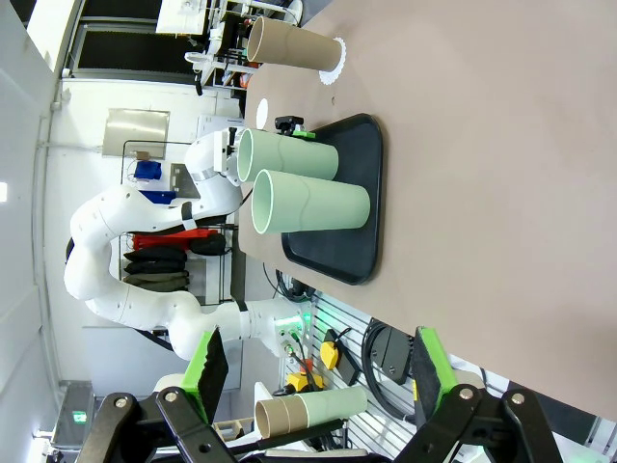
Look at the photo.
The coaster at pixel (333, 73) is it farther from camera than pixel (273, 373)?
No
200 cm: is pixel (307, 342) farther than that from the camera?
No
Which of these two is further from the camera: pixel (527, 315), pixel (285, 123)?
pixel (285, 123)
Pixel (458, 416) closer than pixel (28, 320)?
Yes
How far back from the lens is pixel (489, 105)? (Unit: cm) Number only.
31.8
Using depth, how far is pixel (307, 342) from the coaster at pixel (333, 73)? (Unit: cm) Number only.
71.7
